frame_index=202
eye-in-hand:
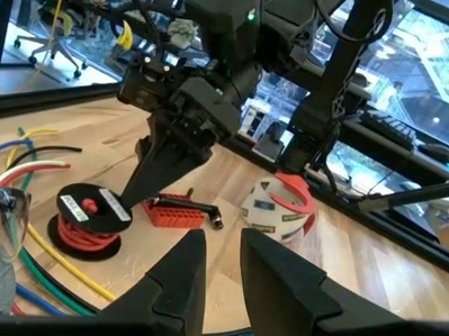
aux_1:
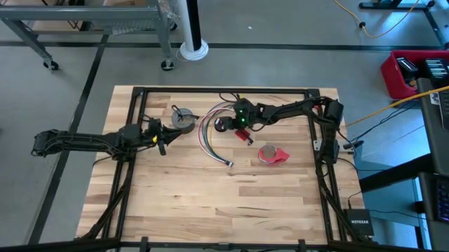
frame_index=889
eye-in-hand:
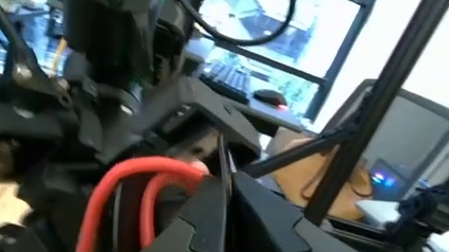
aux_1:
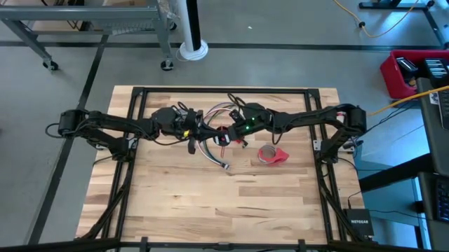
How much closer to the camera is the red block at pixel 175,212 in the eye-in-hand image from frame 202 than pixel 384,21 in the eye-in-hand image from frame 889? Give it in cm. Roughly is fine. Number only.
278

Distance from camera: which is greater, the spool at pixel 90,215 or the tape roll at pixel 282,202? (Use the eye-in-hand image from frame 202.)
tape roll

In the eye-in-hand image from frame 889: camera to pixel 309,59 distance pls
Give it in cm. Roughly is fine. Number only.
351

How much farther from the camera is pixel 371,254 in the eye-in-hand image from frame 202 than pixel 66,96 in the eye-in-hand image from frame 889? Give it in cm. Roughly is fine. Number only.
44

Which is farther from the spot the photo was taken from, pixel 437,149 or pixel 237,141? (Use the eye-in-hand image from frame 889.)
pixel 437,149

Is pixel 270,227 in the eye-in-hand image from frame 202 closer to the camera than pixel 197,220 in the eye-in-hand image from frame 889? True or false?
false

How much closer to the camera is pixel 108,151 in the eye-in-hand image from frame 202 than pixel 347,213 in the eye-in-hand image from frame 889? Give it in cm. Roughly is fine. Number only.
56

